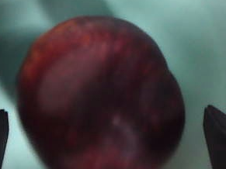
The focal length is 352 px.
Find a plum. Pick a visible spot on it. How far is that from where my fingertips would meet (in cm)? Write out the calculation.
Where the fingertips would meet: at (110, 117), depth ≈ 12.3 cm
Plum: at (99, 110), depth ≈ 10.4 cm
Ahead = object depth − fingertip depth = 10.4 − 12.3 = -1.9 cm
Right of the fingertips ≈ -0.3 cm
Down from the fingertips ≈ -0.7 cm
Total distance = √(ahead² + right² + down²) = √((-1.9)² + (-0.3)² + (-0.7)²) = 2.0 cm
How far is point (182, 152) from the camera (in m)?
0.15
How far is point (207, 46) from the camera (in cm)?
14.5
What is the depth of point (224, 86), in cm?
14.2
